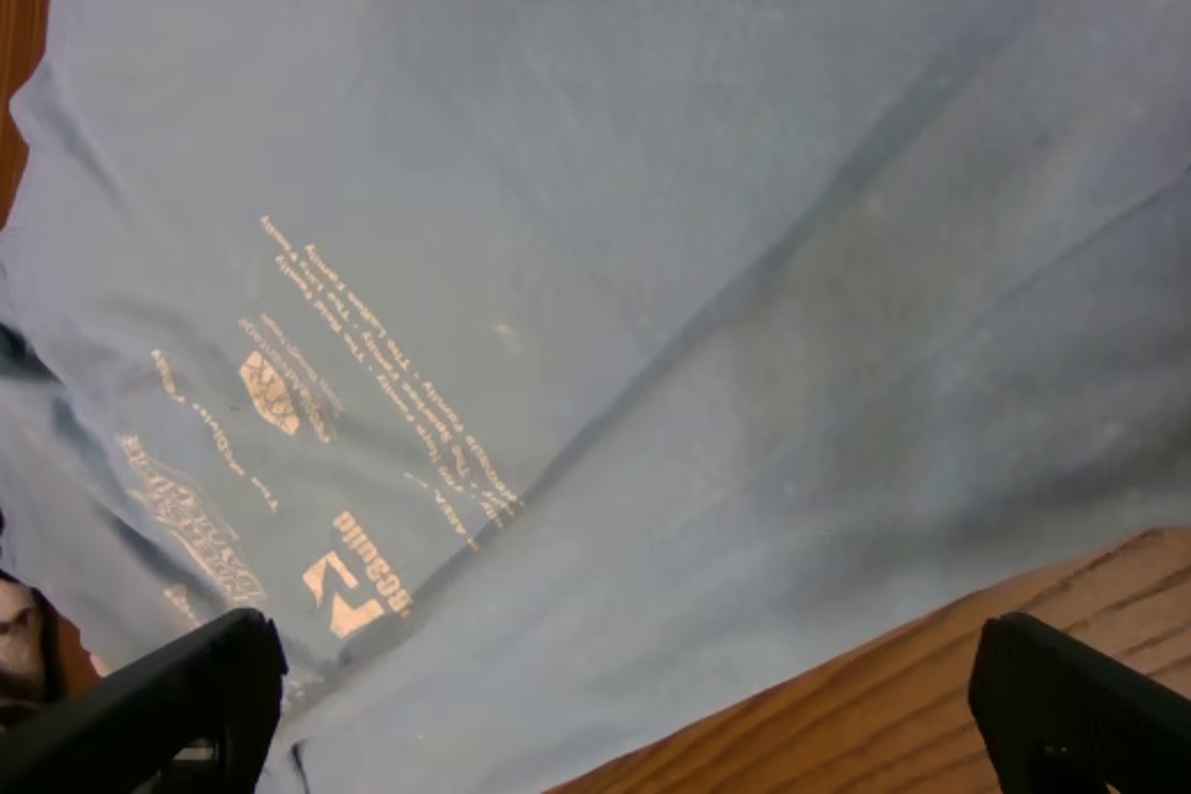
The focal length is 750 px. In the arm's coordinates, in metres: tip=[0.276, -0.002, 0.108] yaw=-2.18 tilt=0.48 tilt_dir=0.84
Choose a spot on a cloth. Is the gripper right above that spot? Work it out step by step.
Cloth: pixel (579, 324)
Spot straight below the gripper: (836, 367)
Offset right in the image ≈ -0.078 m
Offset up in the image ≈ -0.001 m
Image right, in the arm's axes = (cos(yaw), sin(yaw)) = (cos(-2.18), sin(-2.18)) = (-0.572, -0.820)
Image up, in the arm's axes = (-sin(yaw), cos(yaw)) = (0.820, -0.572)
Move = offset right * image right + offset up * image up = -0.078 * (-0.572, -0.820) + (-0.001) * (0.820, -0.572) = (0.044, 0.065) m
Goal = tip + move = (0.276, -0.002) + (0.044, 0.065) = (0.320, 0.063) m
Distance to move = sqrt(0.044^2 + 0.065^2) = 0.078 m
Lined up (within 0.02 m)? 0.078 >= 0.02, so no
